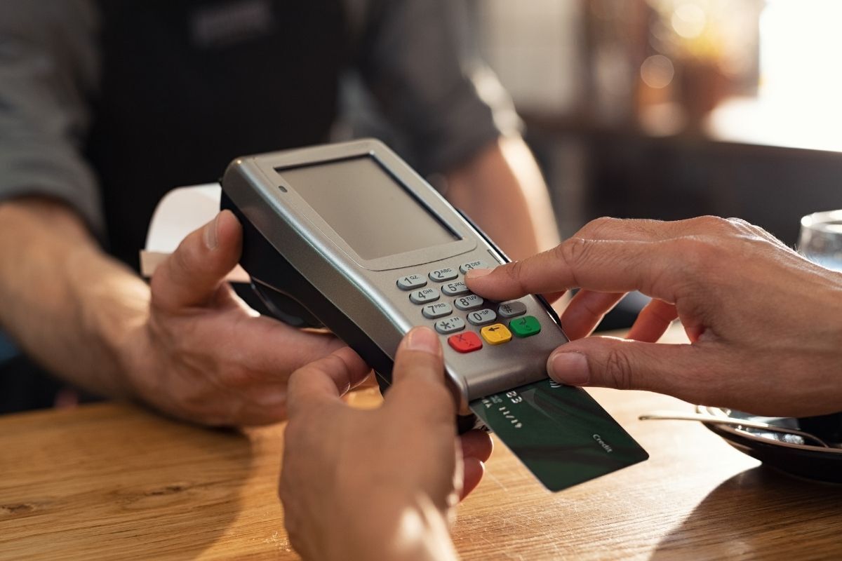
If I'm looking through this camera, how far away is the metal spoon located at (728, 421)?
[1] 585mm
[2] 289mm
1
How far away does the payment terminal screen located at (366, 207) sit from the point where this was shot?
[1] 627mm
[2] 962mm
1
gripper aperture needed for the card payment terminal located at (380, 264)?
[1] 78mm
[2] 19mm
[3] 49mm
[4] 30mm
1
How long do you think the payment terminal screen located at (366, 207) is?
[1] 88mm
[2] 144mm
1
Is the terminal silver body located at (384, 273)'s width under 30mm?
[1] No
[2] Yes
1
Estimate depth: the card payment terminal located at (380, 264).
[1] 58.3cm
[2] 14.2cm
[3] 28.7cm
1
